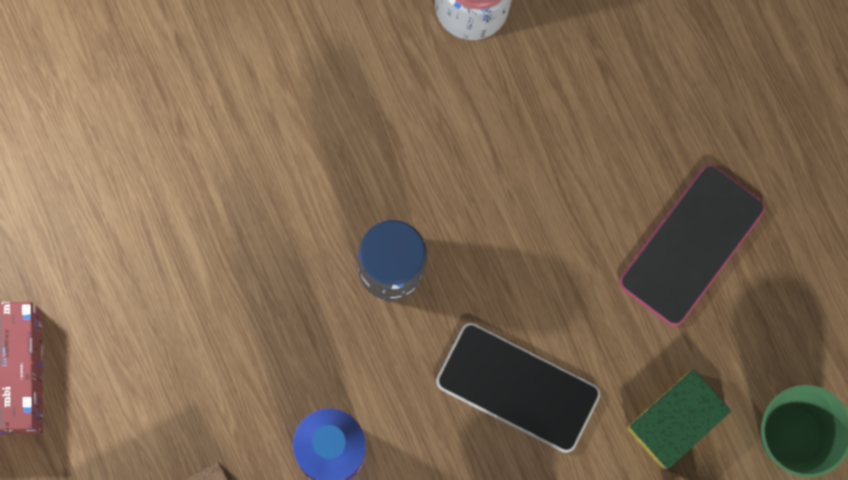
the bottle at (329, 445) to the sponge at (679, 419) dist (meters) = 0.37
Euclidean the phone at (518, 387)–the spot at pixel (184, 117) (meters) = 0.43
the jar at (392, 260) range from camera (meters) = 2.01
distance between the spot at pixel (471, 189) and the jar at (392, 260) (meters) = 0.17
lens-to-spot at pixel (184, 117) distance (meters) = 2.14
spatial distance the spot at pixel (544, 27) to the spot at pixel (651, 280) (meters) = 0.28
